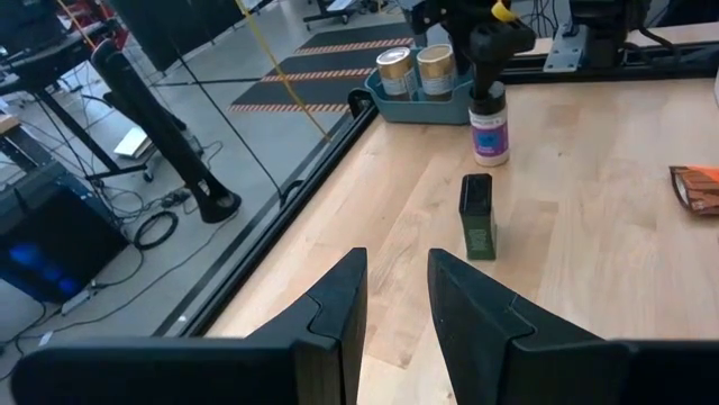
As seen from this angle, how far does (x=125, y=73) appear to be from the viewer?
1.573m

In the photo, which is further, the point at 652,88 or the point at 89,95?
the point at 89,95

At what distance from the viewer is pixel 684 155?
426 mm

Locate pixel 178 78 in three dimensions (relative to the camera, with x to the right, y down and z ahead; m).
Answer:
(-2.238, -1.549, 4.386)

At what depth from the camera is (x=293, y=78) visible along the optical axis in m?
3.261

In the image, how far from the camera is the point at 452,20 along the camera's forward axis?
43.9 centimetres

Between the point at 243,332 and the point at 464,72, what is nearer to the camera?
the point at 243,332

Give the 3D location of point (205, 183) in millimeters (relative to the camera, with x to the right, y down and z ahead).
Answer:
(-905, -126, 2086)

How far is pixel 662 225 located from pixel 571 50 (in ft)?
1.253

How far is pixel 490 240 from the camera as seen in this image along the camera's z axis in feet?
1.248

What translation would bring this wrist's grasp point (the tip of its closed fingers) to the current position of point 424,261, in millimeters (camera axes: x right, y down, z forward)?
(63, 47, 320)

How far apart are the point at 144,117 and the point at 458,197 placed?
5.653ft

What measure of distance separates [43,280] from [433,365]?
7.485 feet

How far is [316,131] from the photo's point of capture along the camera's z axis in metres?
2.489

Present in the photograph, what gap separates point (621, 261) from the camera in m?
0.357

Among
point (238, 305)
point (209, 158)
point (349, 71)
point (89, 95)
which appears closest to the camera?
point (238, 305)

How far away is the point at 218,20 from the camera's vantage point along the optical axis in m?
4.856

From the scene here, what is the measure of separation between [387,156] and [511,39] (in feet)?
0.930

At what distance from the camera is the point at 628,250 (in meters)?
0.364

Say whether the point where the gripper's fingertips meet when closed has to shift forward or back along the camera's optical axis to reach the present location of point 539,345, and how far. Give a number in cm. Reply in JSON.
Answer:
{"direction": "back", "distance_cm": 5.5}

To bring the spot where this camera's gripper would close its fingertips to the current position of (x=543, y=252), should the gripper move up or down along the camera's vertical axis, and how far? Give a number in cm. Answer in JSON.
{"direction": "down", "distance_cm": 3.1}

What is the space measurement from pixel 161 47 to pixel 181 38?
0.281m

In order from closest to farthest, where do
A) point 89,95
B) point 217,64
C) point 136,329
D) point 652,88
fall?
point 652,88 → point 136,329 → point 89,95 → point 217,64

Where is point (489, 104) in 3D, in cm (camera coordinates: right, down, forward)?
(15.6, -12.5, 44.7)

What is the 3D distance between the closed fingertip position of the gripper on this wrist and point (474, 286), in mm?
35

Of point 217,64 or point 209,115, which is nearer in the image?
point 209,115

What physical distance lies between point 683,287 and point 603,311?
72mm
